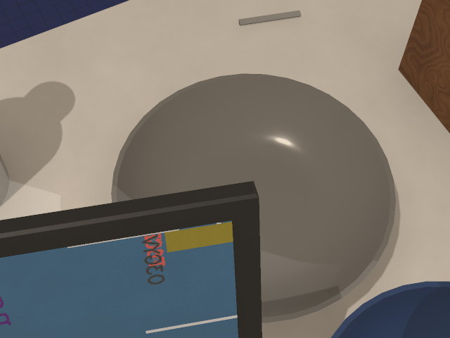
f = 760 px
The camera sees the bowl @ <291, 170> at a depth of forty-nine centimetres.
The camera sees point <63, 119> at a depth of fifty-one centimetres.
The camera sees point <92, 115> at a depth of fifty-one centimetres.
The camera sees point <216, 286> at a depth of twenty-six centimetres.
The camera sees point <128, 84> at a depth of fifty-three centimetres.
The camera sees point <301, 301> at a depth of forty-two centimetres.
